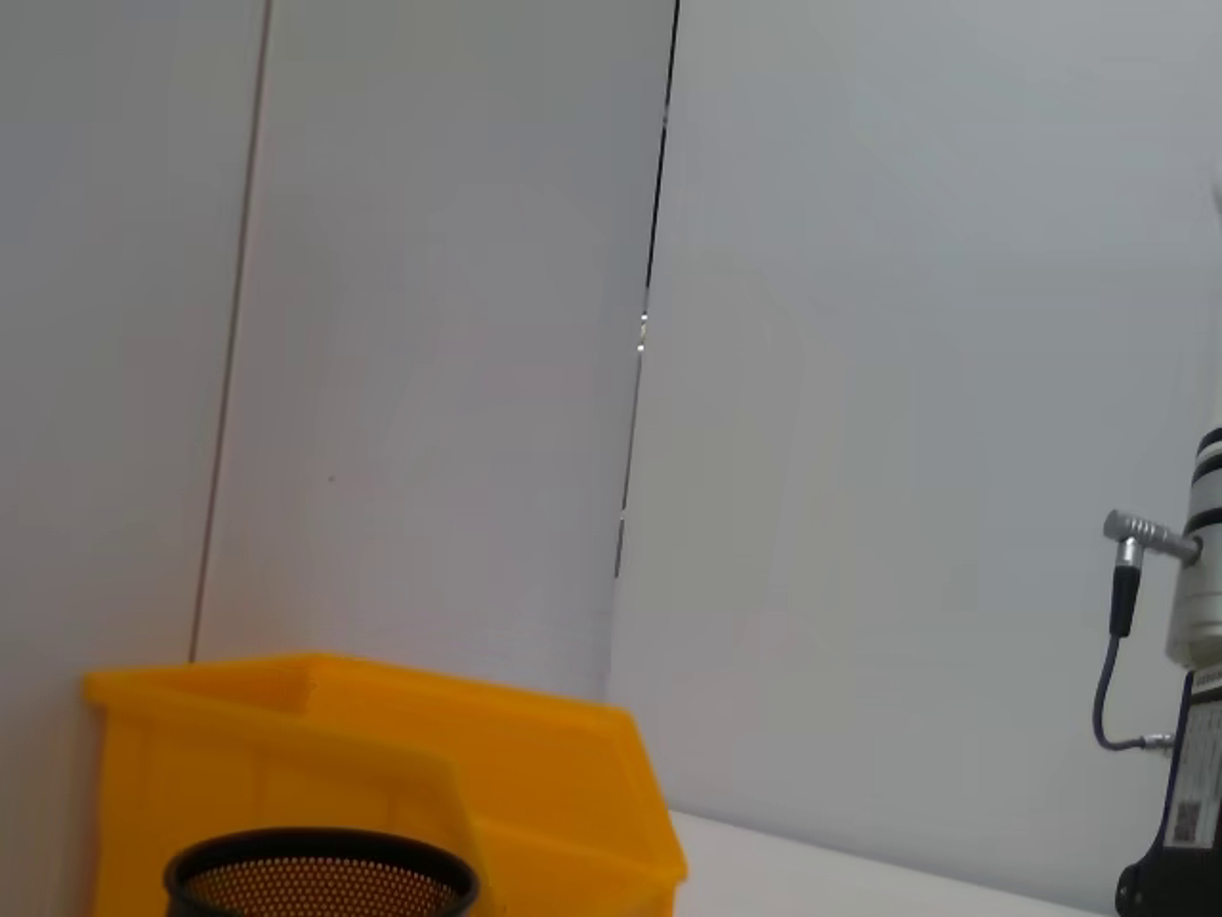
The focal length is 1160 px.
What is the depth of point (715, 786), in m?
0.83
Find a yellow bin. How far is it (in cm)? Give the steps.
Pixel: (531, 784)
Opposite edges: (102, 786), (655, 786)
Apparent size = 655 - 102 = 553 px
Real size ~ 22.6 cm
Distance = focal length * real size / apparent size = 1160 * 22.6 / 553 = 47.4 cm
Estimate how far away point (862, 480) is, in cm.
80.0
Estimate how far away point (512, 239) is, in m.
0.72
